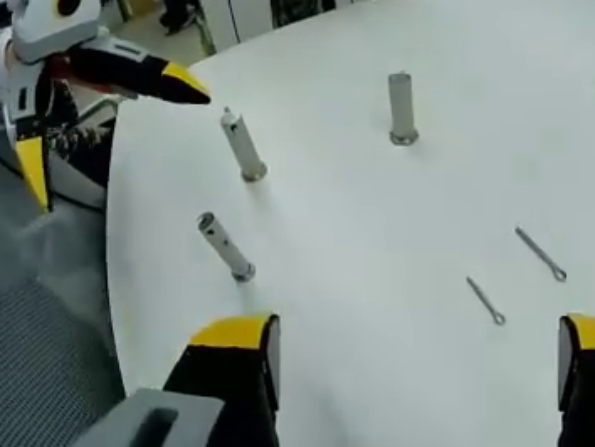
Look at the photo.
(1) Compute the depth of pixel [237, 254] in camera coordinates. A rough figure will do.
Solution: about 0.25 metres
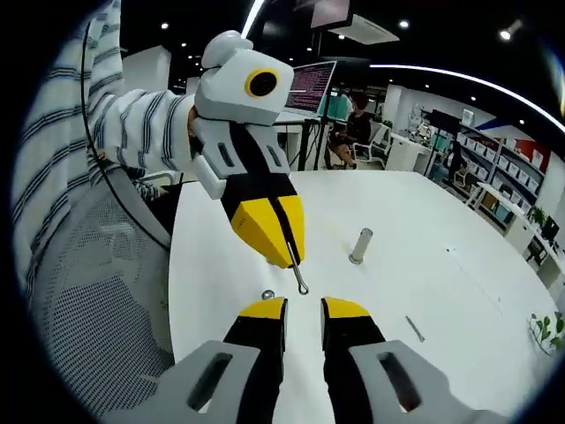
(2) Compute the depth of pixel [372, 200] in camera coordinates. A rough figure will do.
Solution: about 0.52 metres
